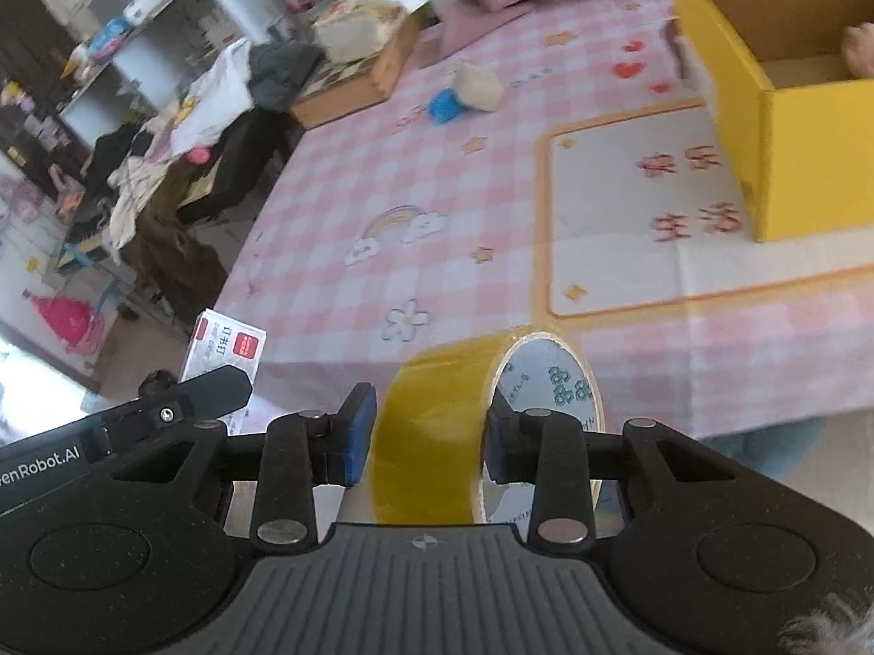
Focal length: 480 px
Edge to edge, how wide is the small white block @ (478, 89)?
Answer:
about 5.3 centimeters
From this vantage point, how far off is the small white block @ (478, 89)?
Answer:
about 45.3 centimeters
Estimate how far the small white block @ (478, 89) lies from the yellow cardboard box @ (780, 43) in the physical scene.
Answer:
about 31.1 centimeters
